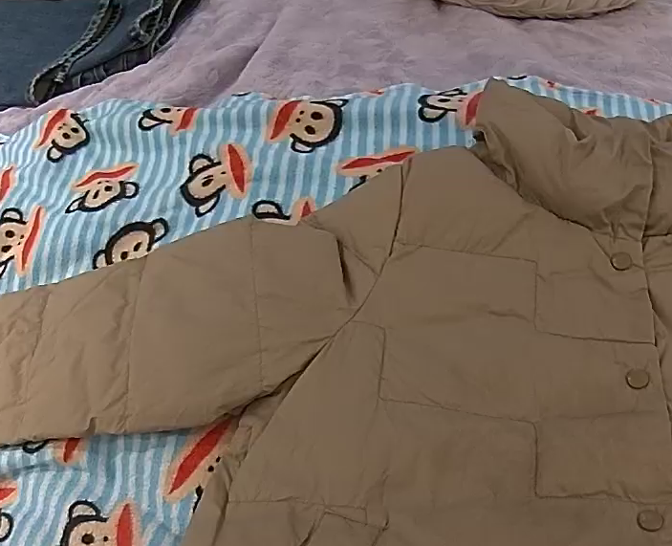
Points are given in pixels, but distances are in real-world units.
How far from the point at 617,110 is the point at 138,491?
0.557 metres

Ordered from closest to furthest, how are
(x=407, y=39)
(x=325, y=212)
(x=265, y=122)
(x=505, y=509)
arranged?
(x=505, y=509), (x=325, y=212), (x=265, y=122), (x=407, y=39)

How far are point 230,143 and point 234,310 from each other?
0.219 m

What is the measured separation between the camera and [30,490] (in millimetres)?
384

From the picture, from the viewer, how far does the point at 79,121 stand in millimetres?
613

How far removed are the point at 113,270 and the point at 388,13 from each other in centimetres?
48.1

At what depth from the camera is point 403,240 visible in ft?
1.385

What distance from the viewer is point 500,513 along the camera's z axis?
29.8 cm

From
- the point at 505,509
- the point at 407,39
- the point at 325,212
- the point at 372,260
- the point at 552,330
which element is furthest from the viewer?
the point at 407,39

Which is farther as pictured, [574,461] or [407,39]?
[407,39]

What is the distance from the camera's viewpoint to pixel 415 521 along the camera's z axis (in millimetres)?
304

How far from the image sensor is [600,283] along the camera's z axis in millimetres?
387

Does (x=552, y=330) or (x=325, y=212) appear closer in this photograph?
(x=552, y=330)

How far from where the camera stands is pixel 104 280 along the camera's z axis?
0.477 meters

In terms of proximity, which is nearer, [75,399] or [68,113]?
[75,399]

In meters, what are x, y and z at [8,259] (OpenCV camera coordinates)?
(-0.324, -0.029, 0.523)

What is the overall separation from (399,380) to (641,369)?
0.159 m

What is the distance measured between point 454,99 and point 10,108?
25.03 inches

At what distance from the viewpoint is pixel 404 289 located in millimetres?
400

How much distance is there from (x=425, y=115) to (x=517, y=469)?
0.354m

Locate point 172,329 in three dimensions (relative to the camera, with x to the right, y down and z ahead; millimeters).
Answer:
(-120, 37, 420)

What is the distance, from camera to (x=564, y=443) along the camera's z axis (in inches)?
12.67

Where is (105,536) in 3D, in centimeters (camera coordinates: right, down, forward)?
(-16.3, 16.9, 35.3)
